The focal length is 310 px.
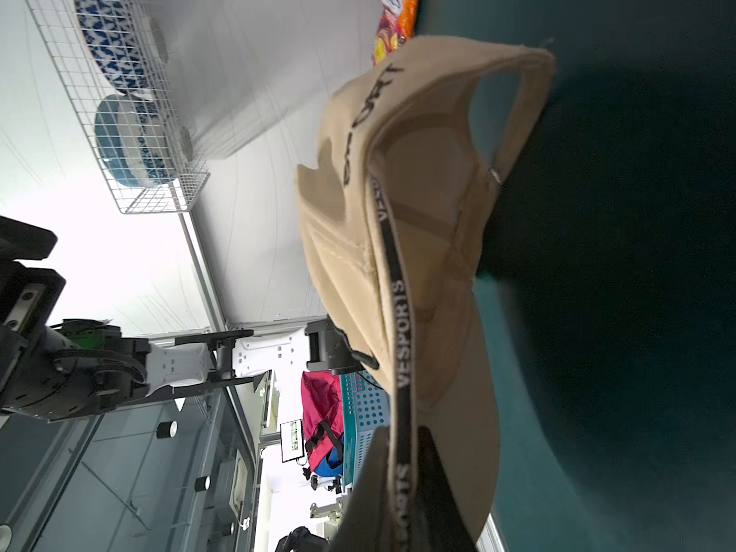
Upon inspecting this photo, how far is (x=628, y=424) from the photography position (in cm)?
13.4

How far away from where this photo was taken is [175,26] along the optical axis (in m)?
0.460

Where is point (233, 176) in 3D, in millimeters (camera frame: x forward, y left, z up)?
(594, 246, 173)

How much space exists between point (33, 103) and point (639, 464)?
808 mm

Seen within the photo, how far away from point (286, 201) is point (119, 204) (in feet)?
0.859

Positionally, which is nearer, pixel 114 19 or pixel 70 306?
pixel 114 19

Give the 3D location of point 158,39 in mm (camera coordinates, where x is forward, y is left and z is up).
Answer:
(407, 262, 278)

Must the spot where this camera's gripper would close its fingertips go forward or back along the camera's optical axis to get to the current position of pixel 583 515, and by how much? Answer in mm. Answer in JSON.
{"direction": "forward", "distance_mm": 66}

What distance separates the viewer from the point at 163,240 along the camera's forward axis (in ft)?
2.174

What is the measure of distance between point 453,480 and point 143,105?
499 mm

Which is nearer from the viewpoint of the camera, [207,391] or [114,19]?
[114,19]

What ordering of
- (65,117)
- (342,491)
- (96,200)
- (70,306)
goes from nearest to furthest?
(342,491)
(65,117)
(96,200)
(70,306)

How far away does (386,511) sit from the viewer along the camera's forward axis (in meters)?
0.066

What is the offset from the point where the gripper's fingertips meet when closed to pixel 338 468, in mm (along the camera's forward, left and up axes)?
(681, 78, -391)

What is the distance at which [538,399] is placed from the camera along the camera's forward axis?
191mm

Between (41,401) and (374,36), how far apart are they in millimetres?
584

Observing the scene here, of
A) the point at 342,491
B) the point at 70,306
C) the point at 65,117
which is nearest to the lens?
the point at 342,491

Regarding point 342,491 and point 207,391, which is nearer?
point 342,491

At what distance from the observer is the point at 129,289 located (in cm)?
72.6

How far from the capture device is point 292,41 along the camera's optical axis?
0.489 metres

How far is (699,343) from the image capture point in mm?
105

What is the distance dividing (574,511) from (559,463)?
2.3 cm

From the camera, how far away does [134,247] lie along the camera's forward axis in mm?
667

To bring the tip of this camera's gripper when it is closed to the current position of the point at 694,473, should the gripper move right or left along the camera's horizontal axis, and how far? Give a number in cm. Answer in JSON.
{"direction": "right", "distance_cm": 11.6}

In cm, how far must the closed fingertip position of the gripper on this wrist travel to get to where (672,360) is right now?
11.6

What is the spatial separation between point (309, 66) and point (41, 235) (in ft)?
1.366

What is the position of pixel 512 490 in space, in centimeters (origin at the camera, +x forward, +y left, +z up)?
(22.6, -10.9, -14.9)
